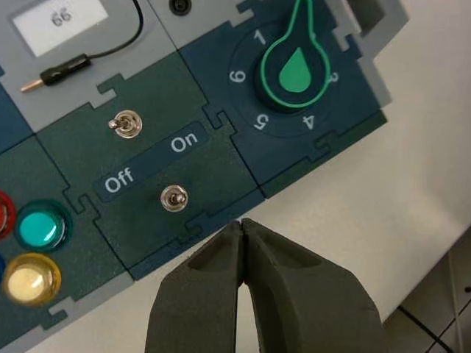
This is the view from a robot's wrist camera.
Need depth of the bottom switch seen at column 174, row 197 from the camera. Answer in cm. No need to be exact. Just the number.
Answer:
19
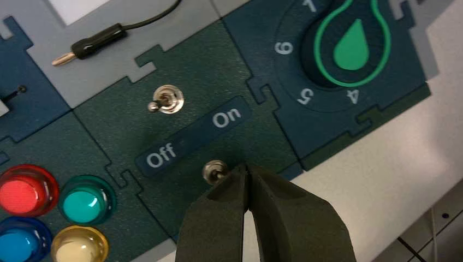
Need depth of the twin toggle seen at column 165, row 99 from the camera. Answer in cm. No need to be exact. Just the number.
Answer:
13
